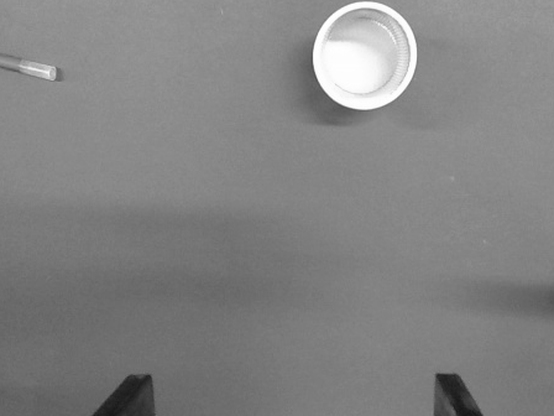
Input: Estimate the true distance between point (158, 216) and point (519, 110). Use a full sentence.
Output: Point (519, 110) lies at a distance from point (158, 216) of about 429 millimeters.
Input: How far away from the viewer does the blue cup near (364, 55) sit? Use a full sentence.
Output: From where the picture was taken, the blue cup near (364, 55) is about 496 millimeters away.
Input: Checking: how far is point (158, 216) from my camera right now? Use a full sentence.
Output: In camera coordinates, point (158, 216) has a depth of 590 millimeters.
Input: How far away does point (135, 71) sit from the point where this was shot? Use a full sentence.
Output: From the lens, point (135, 71) is about 548 millimeters away.
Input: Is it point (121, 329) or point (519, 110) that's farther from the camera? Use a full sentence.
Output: In this photo, of point (121, 329) and point (519, 110), the more distant one is point (121, 329).
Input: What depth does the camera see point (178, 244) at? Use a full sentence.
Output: Seen from the camera, point (178, 244) lies at a depth of 597 millimeters.
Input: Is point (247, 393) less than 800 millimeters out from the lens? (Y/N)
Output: Y
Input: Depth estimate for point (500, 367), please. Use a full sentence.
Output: Along the camera's viewing axis, point (500, 367) is 580 millimeters out.
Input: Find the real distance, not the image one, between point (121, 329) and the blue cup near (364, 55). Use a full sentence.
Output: The actual distance between point (121, 329) and the blue cup near (364, 55) is close to 458 millimeters.
